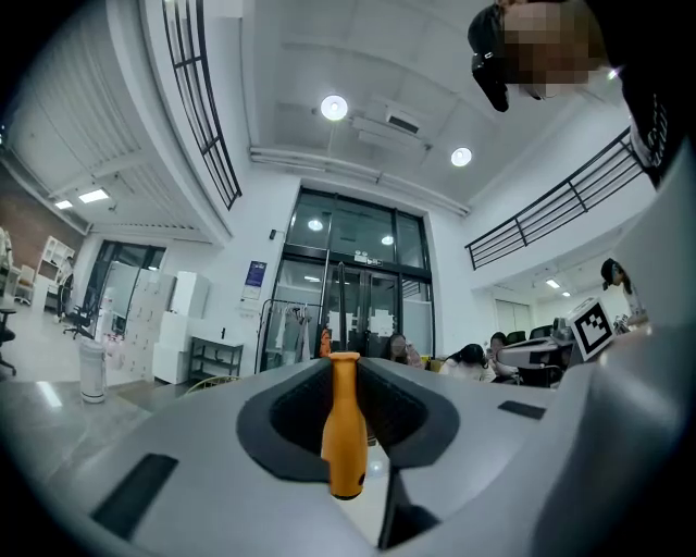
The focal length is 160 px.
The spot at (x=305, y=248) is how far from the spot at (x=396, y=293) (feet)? 6.8 feet
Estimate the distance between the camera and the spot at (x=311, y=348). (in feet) 8.5 feet
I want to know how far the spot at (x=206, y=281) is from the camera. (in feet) 7.1 feet
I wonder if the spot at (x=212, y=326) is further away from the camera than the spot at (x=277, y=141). no
